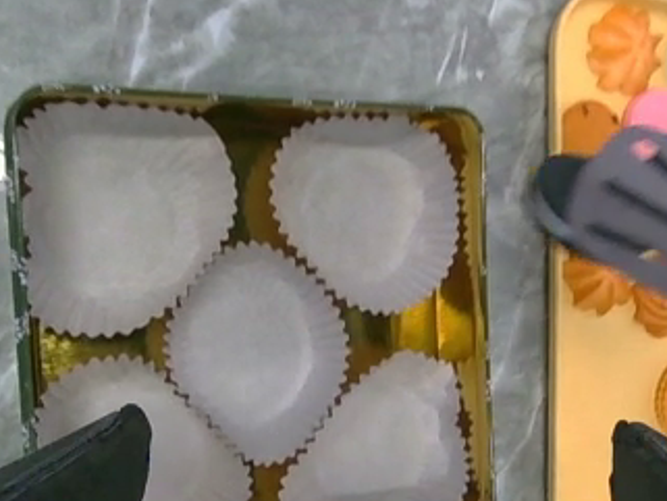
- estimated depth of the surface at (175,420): 30.1 cm
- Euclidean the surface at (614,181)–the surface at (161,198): 16.5 cm
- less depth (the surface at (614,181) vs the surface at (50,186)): The surface at (614,181)
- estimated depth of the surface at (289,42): 35.3 cm
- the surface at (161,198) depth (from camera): 31.5 cm
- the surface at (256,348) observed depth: 31.6 cm
